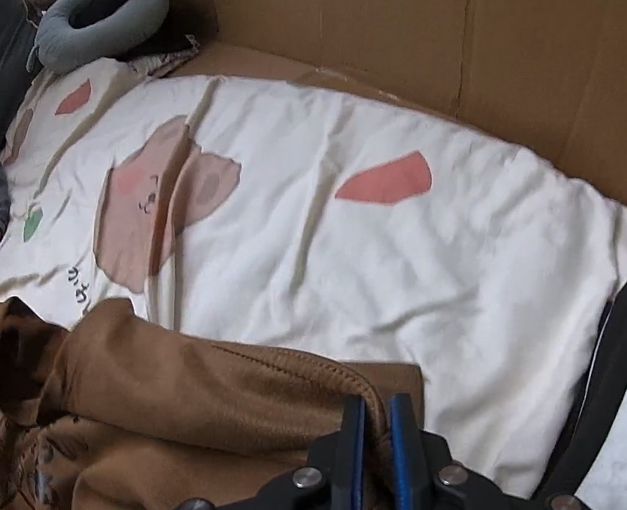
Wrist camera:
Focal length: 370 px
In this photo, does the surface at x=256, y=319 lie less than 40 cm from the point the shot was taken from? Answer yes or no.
Yes.
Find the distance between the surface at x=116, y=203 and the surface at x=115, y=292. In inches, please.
5 in.
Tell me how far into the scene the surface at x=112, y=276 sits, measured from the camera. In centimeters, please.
30 cm.
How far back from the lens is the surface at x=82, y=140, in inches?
18 in.
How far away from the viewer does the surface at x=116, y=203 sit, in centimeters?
36 cm.
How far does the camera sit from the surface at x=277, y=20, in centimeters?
47 cm.
